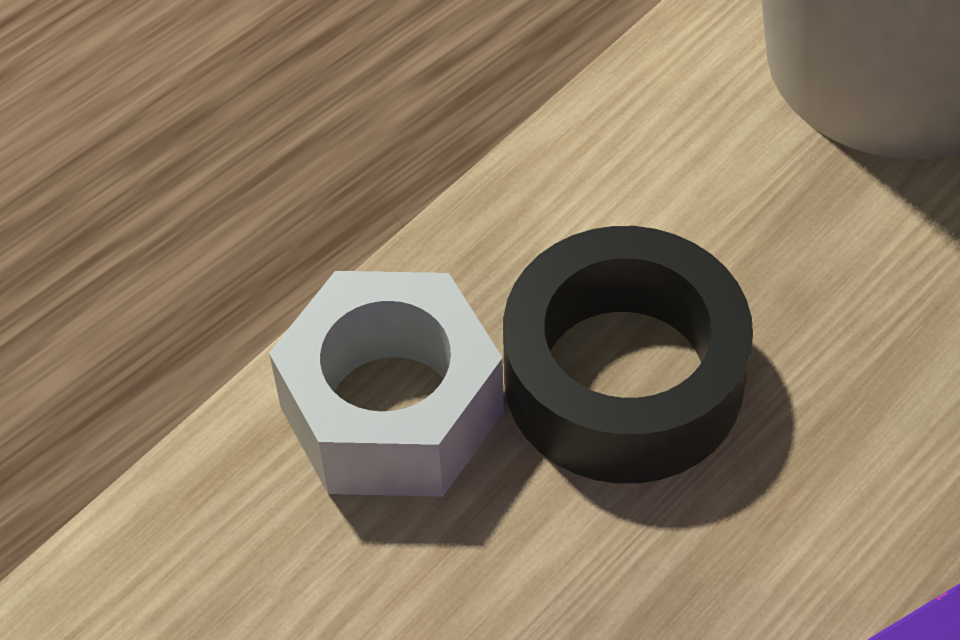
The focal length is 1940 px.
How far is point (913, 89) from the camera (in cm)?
39.0
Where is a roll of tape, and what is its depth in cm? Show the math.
Position in the image: (638, 286)
Edges: (628, 226), (628, 483)
Apparent span = 483 - 226 = 257 px
True span ≈ 5.1 cm
Distance = focal length · true span / apparent span = 1940 · 5.1 / 257 = 38.5 cm
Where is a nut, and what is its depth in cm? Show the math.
Position in the image: (372, 332)
Edges: (275, 381), (502, 385)
Apparent span = √((502 - 275)² + (385 - 381)²) = 227 px
True span ≈ 4.3 cm
Distance = focal length · true span / apparent span = 1940 · 4.3 / 227 = 36.7 cm
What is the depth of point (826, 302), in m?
0.396
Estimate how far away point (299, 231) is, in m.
0.410
